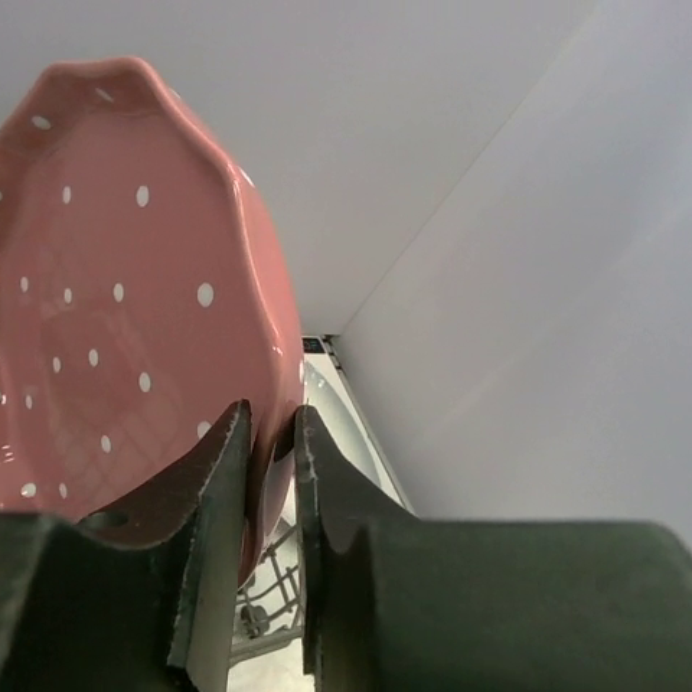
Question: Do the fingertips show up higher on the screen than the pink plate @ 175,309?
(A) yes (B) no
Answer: B

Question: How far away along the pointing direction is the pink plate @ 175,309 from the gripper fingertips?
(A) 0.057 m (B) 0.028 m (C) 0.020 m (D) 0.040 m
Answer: D

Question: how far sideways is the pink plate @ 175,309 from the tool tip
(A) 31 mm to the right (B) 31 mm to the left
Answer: B

